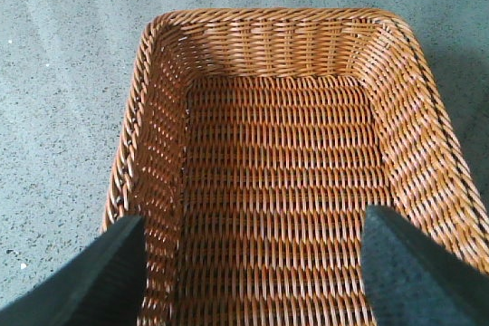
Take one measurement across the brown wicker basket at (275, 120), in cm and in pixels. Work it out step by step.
Physical size ≈ 24.1 cm
Edges: (110, 185), (473, 185)
Apparent size = 473 − 110 = 363 px
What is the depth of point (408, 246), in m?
0.090
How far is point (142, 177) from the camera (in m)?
0.311
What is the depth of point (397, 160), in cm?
36.2
